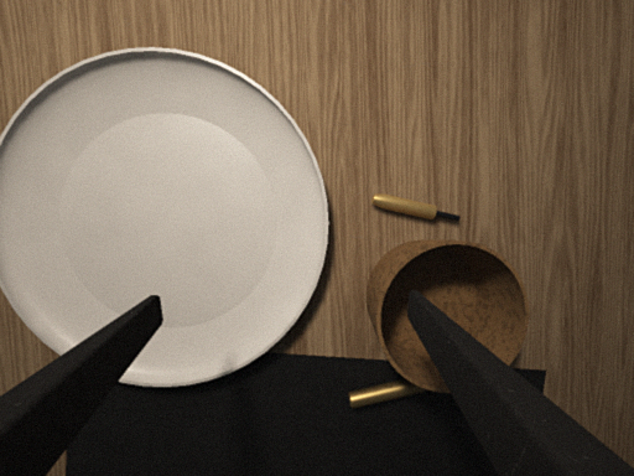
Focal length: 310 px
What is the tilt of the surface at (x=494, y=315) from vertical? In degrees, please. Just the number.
4
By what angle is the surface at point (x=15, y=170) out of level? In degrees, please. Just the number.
27
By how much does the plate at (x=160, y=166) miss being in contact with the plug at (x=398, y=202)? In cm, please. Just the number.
3
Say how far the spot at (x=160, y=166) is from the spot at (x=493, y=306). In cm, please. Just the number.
23
